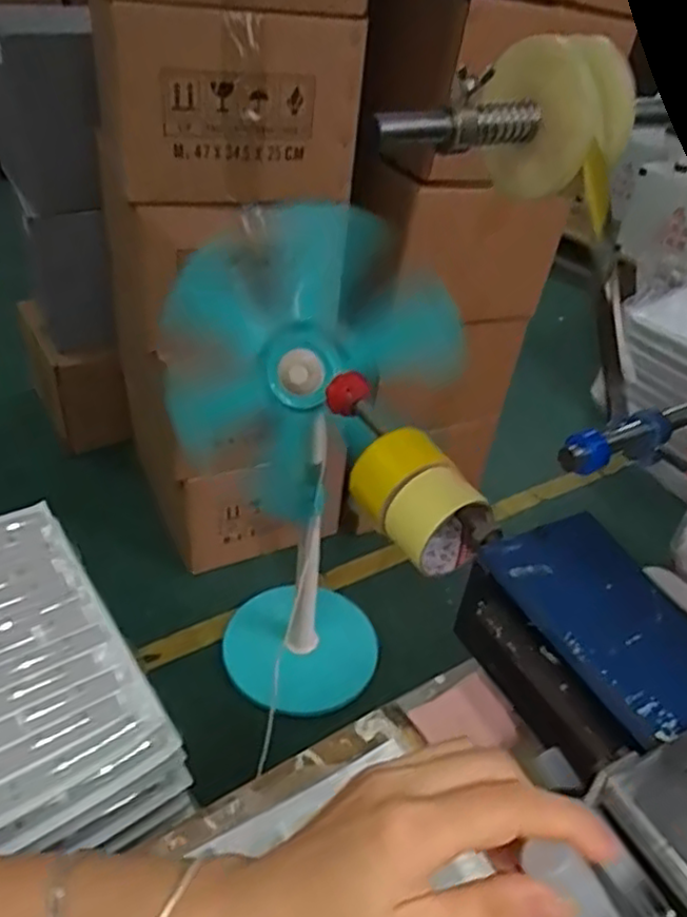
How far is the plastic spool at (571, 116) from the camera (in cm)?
38.3
